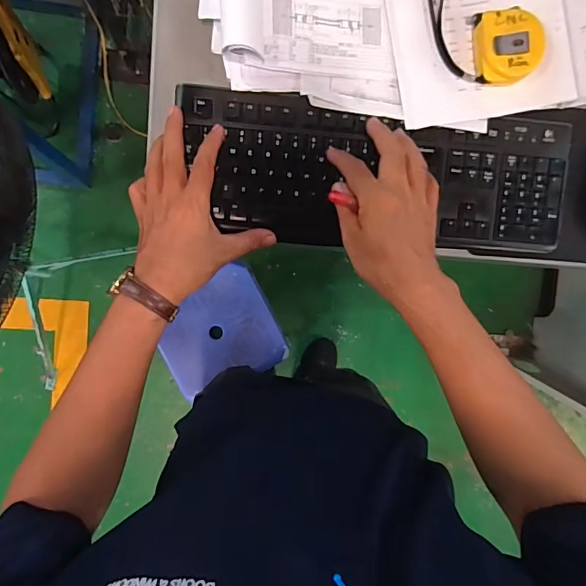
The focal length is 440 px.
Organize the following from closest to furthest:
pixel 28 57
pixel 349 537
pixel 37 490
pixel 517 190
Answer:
1. pixel 349 537
2. pixel 37 490
3. pixel 517 190
4. pixel 28 57

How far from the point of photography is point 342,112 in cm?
48.6

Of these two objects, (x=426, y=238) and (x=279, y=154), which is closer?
(x=426, y=238)

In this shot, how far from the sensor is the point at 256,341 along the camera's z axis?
1.003m

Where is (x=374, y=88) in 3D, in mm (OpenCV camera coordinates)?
(89, -222, 493)

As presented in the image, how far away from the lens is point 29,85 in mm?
1334

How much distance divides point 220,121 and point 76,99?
1300 millimetres

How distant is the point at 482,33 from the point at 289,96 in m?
0.215

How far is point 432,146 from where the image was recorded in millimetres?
506

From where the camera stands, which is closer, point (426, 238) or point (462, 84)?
point (426, 238)

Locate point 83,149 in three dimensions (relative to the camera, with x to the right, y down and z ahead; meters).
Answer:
(-0.706, -0.478, 1.486)

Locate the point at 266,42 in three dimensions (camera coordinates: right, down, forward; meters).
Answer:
(-0.028, -0.257, 0.465)

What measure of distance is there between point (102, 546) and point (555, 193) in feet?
1.887

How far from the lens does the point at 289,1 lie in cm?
47.6

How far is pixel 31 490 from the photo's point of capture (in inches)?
14.66

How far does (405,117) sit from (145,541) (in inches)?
18.54

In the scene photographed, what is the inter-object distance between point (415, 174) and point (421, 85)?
0.417 ft

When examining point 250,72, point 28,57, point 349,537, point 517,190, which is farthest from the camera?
point 28,57

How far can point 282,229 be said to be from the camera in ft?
1.605

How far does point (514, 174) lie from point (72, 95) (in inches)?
58.74

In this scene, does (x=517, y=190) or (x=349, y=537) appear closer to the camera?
(x=349, y=537)

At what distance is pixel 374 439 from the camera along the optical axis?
425 millimetres

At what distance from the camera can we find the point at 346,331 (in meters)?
1.609
